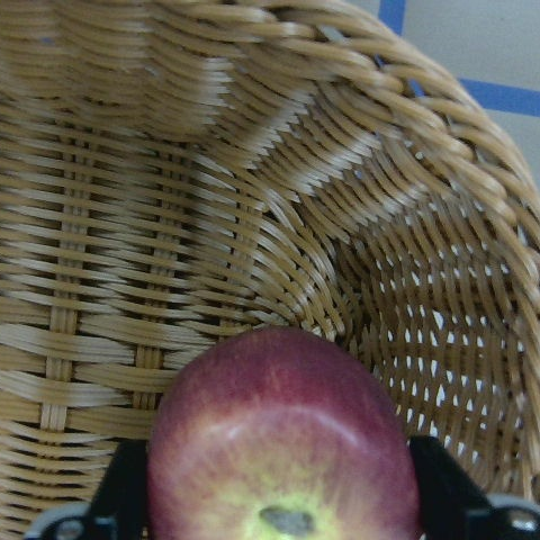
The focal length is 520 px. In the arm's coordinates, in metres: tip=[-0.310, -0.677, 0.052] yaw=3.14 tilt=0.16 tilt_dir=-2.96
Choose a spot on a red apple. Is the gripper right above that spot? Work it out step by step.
Red apple: at (279, 428)
Where the gripper would land: (275, 458)
Error right in the picture ≈ -0.006 m
Error up in the picture ≈ 0.022 m
Picture right, in the arm's axes = (cos(yaw), sin(yaw)) = (cos(3.14), sin(3.14)) = (-1.000, 0.002)
Picture up, in the arm's axes = (-sin(yaw), cos(yaw)) = (-0.002, -1.000)
Move = error right × picture right + error up × picture up = -0.006 × (-1.000, 0.002) + 0.022 × (-0.002, -1.000) = (0.006, -0.022) m
New position = tip + move = (-0.310, -0.677) + (0.006, -0.022) = (-0.304, -0.699) m
Distance to move = √(0.006² + (-0.022)²) = 0.023 m
Lined up (within 0.02 m)? 0.023 ≥ 0.02, so no
